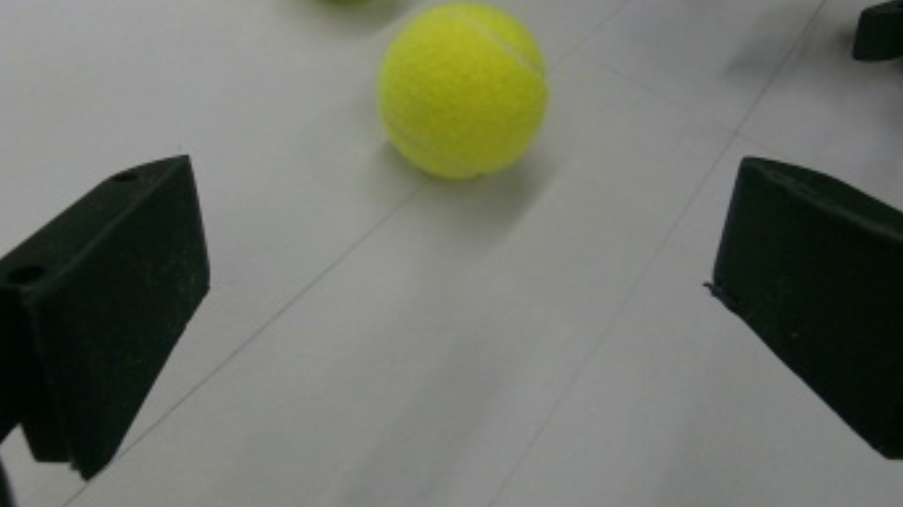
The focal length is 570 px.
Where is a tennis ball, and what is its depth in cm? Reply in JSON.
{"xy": [460, 74], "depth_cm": 19.4}
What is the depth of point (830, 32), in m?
0.345
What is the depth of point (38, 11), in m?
0.282
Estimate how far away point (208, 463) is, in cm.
16.3
